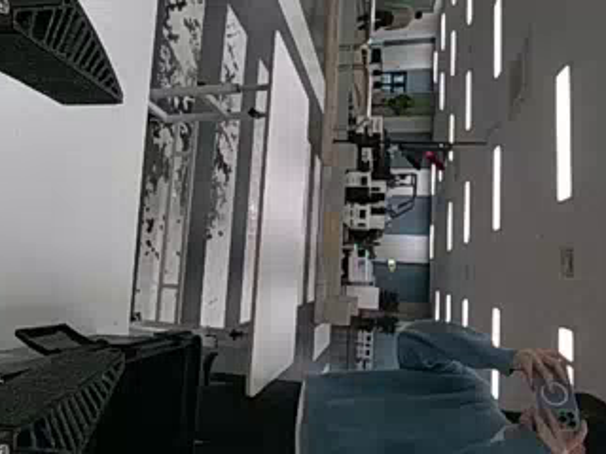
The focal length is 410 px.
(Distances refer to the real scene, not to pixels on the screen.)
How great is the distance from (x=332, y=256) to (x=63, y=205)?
6.695 m

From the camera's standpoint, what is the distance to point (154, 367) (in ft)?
1.735

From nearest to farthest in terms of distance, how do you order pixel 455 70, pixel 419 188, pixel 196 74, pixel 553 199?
1. pixel 196 74
2. pixel 553 199
3. pixel 455 70
4. pixel 419 188

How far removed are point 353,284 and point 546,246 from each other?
5411 mm

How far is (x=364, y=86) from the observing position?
7546 millimetres

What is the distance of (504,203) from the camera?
5.771 meters

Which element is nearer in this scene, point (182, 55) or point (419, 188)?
point (182, 55)

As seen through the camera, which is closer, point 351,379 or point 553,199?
point 351,379

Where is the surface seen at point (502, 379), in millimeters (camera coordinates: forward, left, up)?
(5531, -2603, -1997)

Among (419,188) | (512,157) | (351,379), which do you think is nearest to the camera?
(351,379)

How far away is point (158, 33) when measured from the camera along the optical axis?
6.340ft

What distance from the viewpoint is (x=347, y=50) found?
7.009 m

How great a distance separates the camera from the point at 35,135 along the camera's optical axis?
43.2 centimetres

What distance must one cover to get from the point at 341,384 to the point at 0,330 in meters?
1.055

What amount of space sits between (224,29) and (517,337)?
15.299 ft

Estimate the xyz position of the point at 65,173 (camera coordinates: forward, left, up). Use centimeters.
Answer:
(47.7, 28.7, 6.5)

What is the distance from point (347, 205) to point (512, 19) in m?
4.489

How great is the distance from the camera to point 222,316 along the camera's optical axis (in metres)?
2.894

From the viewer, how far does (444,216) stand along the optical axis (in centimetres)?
982.7

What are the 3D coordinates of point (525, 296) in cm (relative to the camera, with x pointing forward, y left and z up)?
(484.6, -253.2, -79.1)

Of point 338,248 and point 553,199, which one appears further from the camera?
point 338,248

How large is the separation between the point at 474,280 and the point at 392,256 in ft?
10.620

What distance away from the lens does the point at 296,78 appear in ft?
5.398
